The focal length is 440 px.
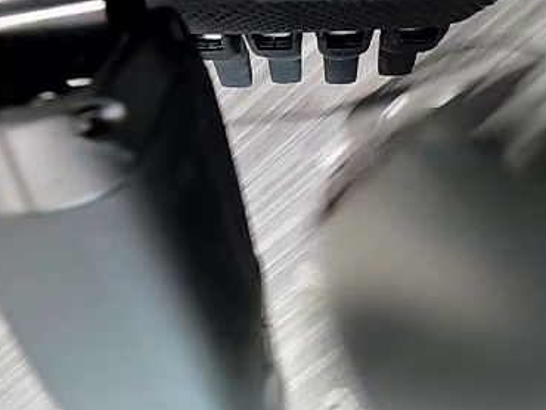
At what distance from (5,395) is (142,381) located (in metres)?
0.959

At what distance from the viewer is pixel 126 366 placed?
2.77 inches

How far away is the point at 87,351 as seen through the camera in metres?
0.068

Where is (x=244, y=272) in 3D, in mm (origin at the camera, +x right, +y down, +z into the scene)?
(-4, 11, 76)

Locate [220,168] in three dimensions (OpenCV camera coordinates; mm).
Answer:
(-8, -5, 69)

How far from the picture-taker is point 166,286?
0.062 meters

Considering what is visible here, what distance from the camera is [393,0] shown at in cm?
7.2

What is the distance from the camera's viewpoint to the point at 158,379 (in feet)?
0.237

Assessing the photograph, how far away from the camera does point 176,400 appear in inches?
2.96

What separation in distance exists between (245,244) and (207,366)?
0.019m

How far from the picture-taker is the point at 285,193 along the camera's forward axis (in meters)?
0.673

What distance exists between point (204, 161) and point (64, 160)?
0.74 inches

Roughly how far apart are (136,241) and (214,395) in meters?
0.033

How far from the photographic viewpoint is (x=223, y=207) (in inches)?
2.74

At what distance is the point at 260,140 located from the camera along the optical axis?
659 mm

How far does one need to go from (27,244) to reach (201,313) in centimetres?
2.4

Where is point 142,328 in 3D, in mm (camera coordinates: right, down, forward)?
(-17, 17, 65)

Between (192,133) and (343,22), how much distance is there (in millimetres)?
41
